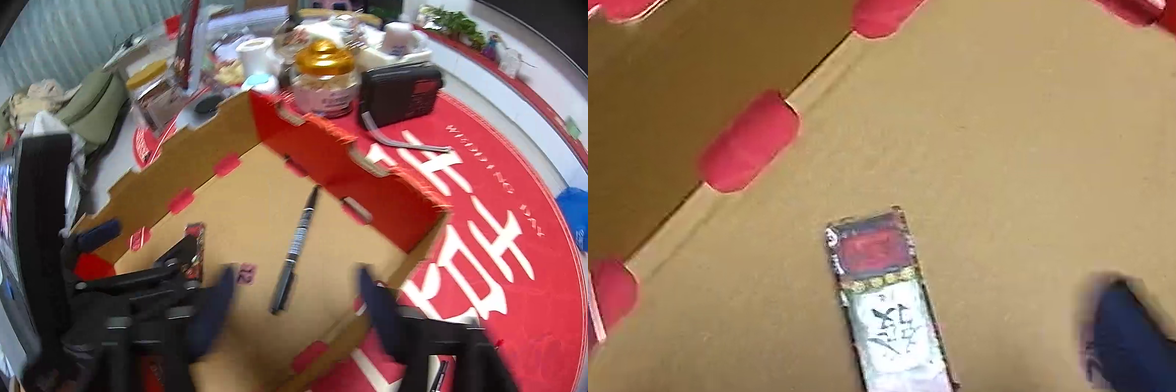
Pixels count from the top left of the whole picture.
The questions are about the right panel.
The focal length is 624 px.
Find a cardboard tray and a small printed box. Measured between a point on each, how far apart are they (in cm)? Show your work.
Cardboard tray: pixel (669, 65), depth ≈ 15.9 cm
Small printed box: pixel (897, 325), depth ≈ 16.3 cm
Difference in the image plane ≈ 9.3 cm
Depth difference = 16.3 - 15.9 = 0.4 cm
Distance = √(difference in the image plane² + depth difference²) = √(9.3² + 0.4²) = 9.3 cm
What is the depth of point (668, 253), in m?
0.191
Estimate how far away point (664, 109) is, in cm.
16.7
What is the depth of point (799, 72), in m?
0.216
